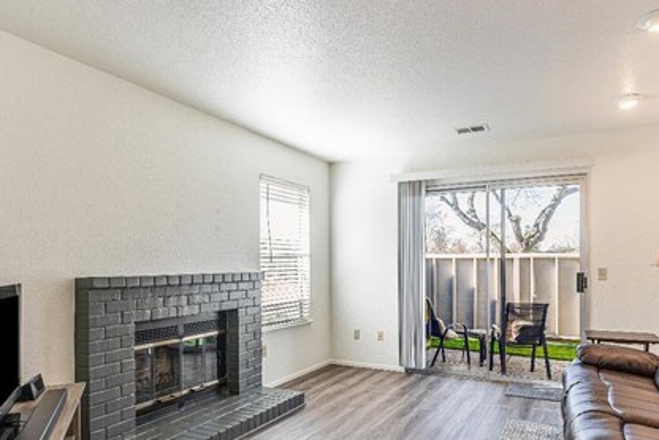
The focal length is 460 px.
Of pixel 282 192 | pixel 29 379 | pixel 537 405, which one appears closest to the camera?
pixel 29 379

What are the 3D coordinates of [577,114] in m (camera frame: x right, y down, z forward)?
(2.13, -0.89, 3.98)

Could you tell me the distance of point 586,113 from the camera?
3.94 meters

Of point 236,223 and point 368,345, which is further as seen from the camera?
point 368,345

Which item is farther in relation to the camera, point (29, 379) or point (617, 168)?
point (617, 168)

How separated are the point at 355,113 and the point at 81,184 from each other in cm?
215

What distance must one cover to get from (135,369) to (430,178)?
11.6 feet

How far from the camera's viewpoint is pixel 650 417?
2.21 metres

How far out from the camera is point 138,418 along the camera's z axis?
318cm

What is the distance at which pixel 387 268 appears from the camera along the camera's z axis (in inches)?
213

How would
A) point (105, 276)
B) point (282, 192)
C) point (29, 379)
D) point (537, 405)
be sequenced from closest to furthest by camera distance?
point (29, 379) → point (105, 276) → point (537, 405) → point (282, 192)

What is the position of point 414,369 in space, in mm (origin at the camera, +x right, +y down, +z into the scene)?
(986, 1746, 5170)

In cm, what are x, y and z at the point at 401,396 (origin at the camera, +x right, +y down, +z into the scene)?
(69, 170, 426)

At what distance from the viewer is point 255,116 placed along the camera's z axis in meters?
4.04

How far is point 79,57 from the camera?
2.99 m

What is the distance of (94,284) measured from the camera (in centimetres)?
287

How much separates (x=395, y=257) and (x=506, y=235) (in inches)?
49.9

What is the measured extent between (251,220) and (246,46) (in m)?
1.94

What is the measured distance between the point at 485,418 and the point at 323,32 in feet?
10.2

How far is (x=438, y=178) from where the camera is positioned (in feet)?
16.9

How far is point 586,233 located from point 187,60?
12.7ft

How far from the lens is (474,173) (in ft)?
16.2

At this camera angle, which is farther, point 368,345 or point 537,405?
point 368,345
